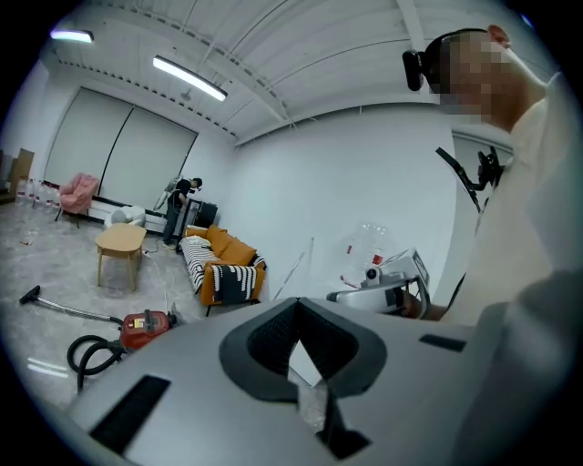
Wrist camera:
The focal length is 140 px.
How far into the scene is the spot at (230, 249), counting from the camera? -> 1.74 m
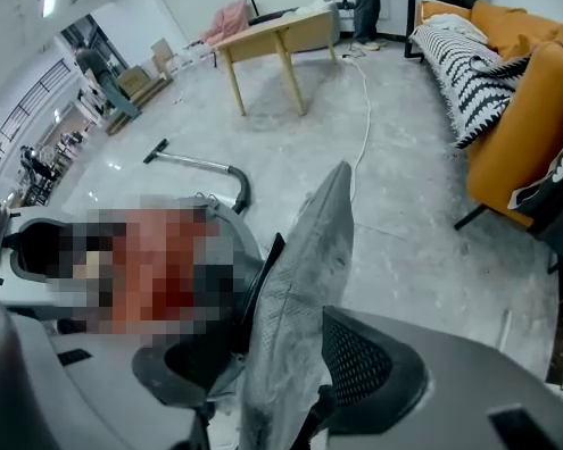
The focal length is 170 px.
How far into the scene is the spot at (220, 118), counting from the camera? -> 1.07 m
